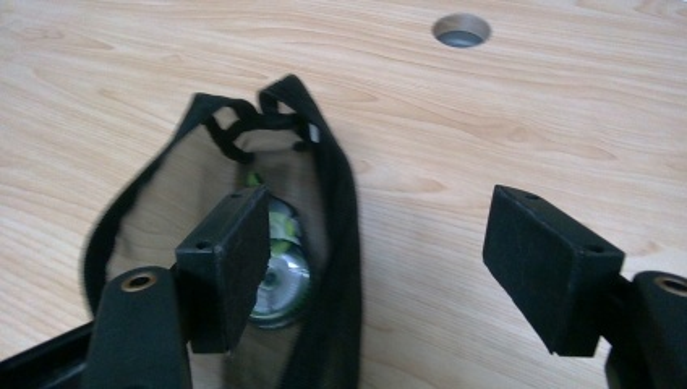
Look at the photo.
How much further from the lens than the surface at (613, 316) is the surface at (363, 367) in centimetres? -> 10.7 centimeters
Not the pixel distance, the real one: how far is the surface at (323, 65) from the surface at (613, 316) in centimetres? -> 27.7 centimeters
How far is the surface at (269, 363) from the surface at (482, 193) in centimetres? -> 15.7 centimeters
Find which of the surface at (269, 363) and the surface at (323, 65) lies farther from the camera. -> The surface at (323, 65)
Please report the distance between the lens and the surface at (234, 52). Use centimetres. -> 32.3 centimeters
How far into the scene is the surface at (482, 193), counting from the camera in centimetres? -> 22.0 centimeters
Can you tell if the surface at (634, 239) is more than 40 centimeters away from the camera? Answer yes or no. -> No
